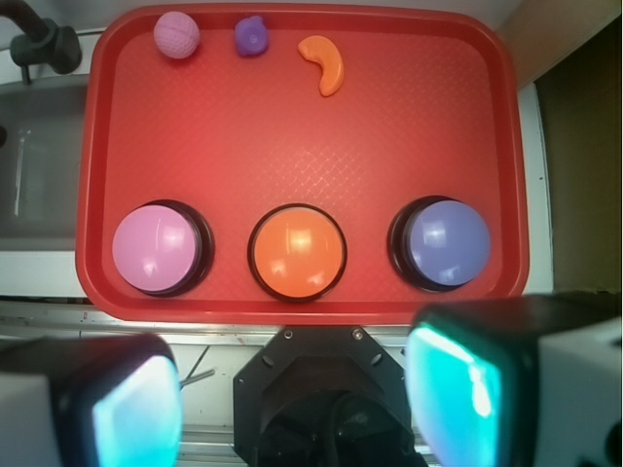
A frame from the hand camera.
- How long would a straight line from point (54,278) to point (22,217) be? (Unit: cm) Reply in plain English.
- Around 7.4 centimetres, point to point.
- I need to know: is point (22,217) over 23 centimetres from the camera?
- Yep.
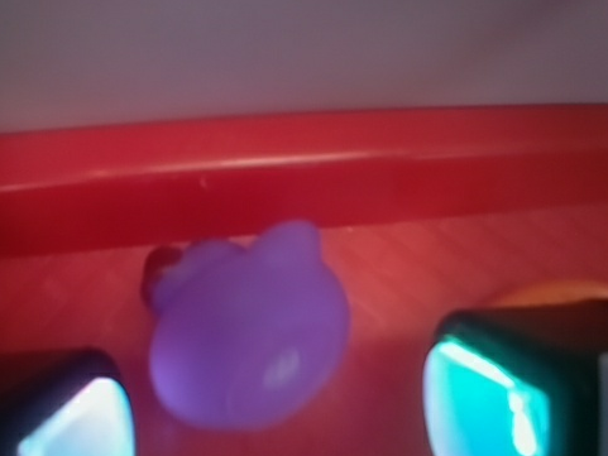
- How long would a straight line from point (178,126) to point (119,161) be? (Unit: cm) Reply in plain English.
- Around 1.2 centimetres, point to point.
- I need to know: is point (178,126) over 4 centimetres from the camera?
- Yep.
